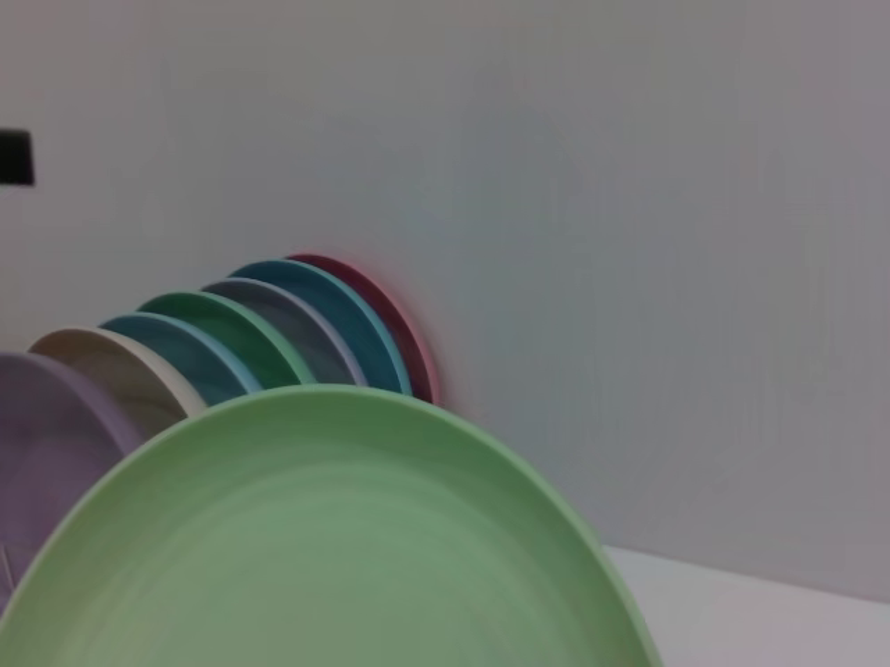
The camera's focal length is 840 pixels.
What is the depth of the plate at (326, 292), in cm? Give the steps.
True size ≈ 12.0 cm
Edge pixels: (266, 261), (406, 373)
Size in the image = sqrt((406 - 266)^2 + (373 - 261)^2) = 179 px
Depth = focal length * true size / size in the image = 840 * 12.0 / 179 = 56.3 cm
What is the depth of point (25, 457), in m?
0.420
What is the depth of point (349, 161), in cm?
53.7
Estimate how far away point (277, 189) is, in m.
0.575
